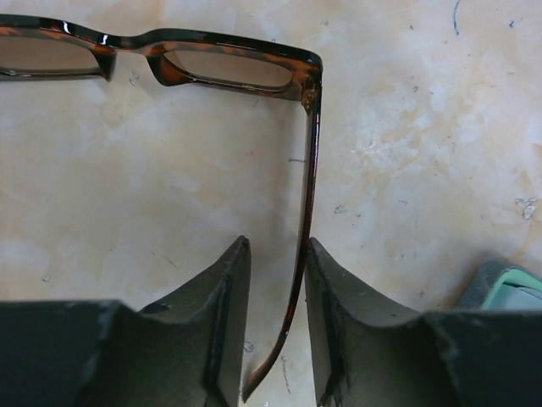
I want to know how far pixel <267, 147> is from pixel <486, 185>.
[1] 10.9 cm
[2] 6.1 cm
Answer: [1]
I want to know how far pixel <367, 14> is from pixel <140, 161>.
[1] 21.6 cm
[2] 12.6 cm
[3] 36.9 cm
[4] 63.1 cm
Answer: [2]
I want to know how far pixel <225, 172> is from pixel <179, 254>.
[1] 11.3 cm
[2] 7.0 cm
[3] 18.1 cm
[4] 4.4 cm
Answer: [4]
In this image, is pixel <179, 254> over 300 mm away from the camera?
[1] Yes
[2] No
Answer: [2]
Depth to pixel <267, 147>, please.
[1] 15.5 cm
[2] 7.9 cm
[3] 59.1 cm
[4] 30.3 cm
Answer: [1]
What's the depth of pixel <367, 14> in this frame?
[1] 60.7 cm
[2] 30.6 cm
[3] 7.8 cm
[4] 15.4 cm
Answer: [4]
